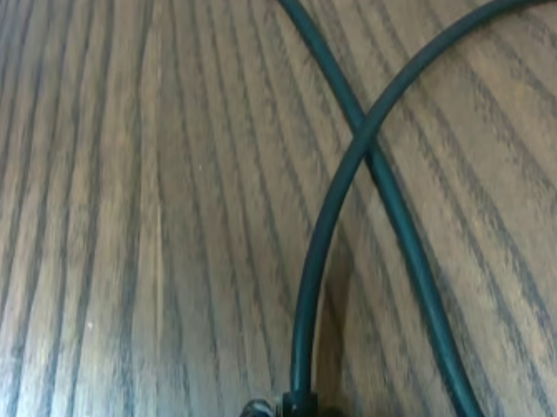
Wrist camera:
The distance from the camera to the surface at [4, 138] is 13.8 cm.
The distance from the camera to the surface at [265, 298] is 11.4 cm.
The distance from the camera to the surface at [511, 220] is 11.6 cm.
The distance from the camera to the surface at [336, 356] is 10.7 cm.
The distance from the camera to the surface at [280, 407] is 9.5 cm.
